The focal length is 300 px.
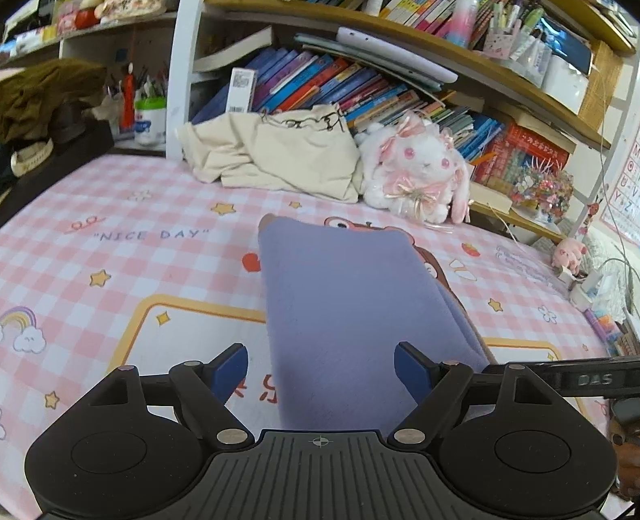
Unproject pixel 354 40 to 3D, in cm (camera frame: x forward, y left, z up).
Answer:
(40.0, -5.5, 36.2)

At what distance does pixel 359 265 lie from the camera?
275 millimetres

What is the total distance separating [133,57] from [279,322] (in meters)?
0.908

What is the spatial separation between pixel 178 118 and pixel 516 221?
74.2 cm

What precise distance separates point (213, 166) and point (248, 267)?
0.237 m

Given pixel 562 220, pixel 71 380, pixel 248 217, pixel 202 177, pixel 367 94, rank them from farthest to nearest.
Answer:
pixel 562 220 > pixel 367 94 > pixel 202 177 > pixel 248 217 > pixel 71 380

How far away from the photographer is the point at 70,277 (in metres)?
0.246

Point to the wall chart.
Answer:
[629,174]

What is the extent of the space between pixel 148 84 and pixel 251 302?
0.658 m

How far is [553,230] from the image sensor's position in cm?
60.9

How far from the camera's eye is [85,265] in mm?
265

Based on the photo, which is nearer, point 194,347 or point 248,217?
point 194,347

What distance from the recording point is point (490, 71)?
1.397ft

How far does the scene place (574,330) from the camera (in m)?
0.364

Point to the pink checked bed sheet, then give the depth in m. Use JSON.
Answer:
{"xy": [118, 255], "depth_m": 0.292}

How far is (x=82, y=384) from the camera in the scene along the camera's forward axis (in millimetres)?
168

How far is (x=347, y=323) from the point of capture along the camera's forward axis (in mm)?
216

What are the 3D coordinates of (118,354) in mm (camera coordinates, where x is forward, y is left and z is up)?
(202, 168, -76)

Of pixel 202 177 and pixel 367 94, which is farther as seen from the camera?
pixel 367 94
